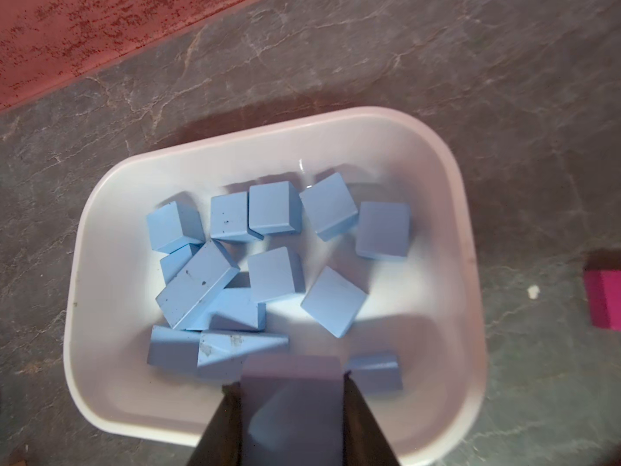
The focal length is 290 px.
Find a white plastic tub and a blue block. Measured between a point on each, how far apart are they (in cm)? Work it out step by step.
White plastic tub: pixel (420, 316), depth ≈ 18.5 cm
Blue block: pixel (333, 302), depth ≈ 17.7 cm
Gap across the image ≈ 5.7 cm
Depth gap = 18.5 − 17.7 = 0.8 cm
Straight-line distance = √(gap across the image² + depth gap²) = √(5.7² + 0.8²) = 5.8 cm
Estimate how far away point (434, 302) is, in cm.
17.3
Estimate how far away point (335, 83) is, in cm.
24.0
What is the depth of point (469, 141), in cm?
20.0
